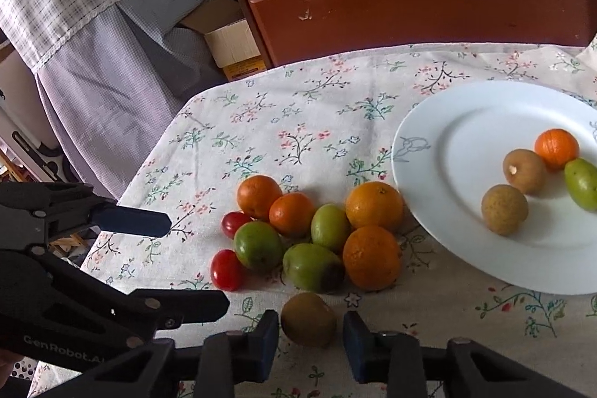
Question: Which is nearer to bumping into the top border of the picture: the brown fruit at (x=524, y=168) or the orange fruit at (x=372, y=253)?
[A] the orange fruit [B] the brown fruit
Answer: B

Question: To shift a digital zoom from framing the brown fruit at (x=524, y=168) to framing the orange fruit at (x=372, y=253), which horizontal direction must the view pan in the image, right or left?
[A] right [B] left
Answer: B

Question: A person stands opposite the camera, facing it. Is 'reach right from the green fruit at (x=312, y=267)' the right advice for getting the brown fruit at (x=524, y=168)?
[A] yes [B] no
Answer: B

